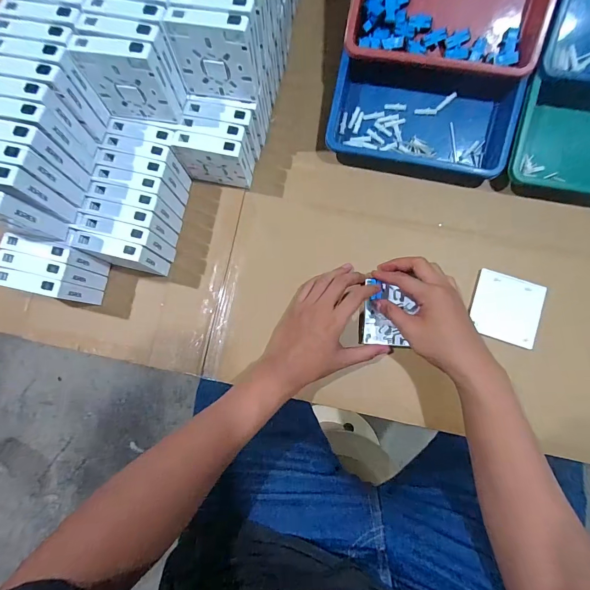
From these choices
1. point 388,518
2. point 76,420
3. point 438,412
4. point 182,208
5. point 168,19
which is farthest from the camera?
point 76,420

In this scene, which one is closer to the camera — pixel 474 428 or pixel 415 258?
pixel 474 428

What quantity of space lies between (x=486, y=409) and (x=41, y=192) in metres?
0.515

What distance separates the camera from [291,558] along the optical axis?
0.348 metres

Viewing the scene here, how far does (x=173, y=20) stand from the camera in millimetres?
337

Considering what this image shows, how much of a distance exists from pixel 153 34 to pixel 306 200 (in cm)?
25.5

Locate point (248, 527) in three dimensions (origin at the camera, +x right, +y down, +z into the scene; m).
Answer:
(-0.052, 0.258, 0.370)

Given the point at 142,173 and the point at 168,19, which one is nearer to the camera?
the point at 168,19

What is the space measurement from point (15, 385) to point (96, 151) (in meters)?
1.204

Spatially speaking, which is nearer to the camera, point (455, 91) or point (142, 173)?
point (142, 173)

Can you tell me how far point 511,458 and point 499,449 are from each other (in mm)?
12

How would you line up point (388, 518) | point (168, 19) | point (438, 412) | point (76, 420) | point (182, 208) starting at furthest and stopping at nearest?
point (76, 420) → point (182, 208) → point (438, 412) → point (388, 518) → point (168, 19)

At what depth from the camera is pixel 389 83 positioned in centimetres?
46.3

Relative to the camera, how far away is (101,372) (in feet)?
3.974

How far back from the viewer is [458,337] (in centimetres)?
36.1

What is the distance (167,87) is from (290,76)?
225 millimetres

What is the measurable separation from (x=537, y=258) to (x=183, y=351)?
50.5cm

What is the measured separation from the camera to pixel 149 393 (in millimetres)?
1208

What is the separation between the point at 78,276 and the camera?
42.0cm

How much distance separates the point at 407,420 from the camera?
437 mm

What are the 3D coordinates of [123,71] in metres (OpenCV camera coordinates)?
(-0.181, -0.235, 0.351)

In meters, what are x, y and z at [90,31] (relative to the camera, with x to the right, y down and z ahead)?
(-0.208, -0.268, 0.339)

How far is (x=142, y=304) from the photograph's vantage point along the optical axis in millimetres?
474
